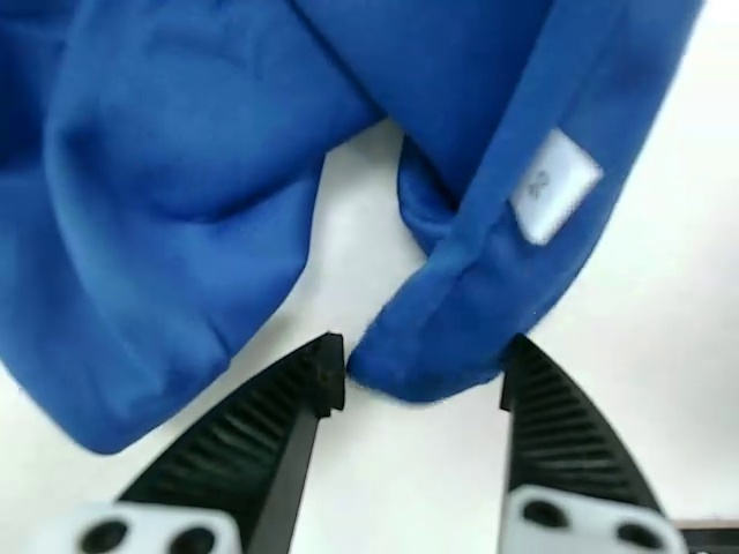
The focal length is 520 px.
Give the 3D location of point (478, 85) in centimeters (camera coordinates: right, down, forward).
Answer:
(2.1, -3.7, 10.2)

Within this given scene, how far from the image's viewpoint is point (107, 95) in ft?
0.342

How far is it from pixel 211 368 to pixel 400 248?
0.179ft

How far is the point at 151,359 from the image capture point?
0.368 ft

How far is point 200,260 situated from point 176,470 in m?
0.048

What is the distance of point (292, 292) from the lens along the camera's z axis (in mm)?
140

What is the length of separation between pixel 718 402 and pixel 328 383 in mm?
119

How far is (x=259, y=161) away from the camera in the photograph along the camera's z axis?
0.354 feet

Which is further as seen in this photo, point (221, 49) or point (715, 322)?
point (715, 322)

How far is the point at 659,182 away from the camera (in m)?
0.127

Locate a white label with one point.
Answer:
[554,186]

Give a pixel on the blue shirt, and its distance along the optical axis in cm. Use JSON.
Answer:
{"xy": [450, 335], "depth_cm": 12.6}

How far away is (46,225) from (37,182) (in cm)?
1.0

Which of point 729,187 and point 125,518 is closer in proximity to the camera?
point 125,518

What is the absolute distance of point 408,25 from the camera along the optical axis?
0.308 feet

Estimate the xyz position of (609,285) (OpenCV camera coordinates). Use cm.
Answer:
(6.4, 0.2, 13.9)

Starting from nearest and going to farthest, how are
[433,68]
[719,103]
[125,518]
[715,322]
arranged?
[125,518], [433,68], [719,103], [715,322]

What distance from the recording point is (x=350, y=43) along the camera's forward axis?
9.5 centimetres

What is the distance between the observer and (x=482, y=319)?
125mm
